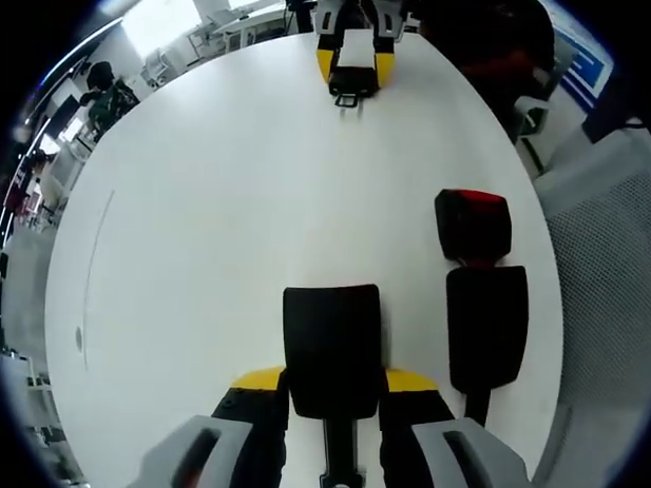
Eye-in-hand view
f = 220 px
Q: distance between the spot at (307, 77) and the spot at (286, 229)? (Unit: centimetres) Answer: 23.8 centimeters.
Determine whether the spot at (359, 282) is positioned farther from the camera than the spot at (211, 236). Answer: No.
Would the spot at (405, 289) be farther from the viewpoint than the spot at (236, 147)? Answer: No.
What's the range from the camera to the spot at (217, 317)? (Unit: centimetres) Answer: 14.9 centimeters.
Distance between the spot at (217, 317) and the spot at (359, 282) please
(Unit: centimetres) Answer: 10.9 centimeters.
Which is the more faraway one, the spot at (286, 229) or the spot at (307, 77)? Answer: The spot at (307, 77).
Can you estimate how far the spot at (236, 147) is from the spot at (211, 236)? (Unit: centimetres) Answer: 10.3 centimeters.
